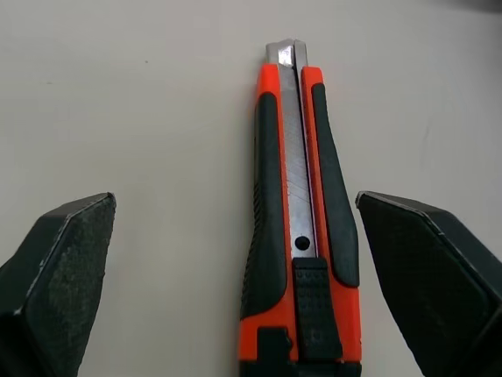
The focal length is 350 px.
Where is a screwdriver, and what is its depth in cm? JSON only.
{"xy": [300, 345], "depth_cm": 10.5}
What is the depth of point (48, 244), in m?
0.064
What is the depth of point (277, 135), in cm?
14.3
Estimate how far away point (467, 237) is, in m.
0.064
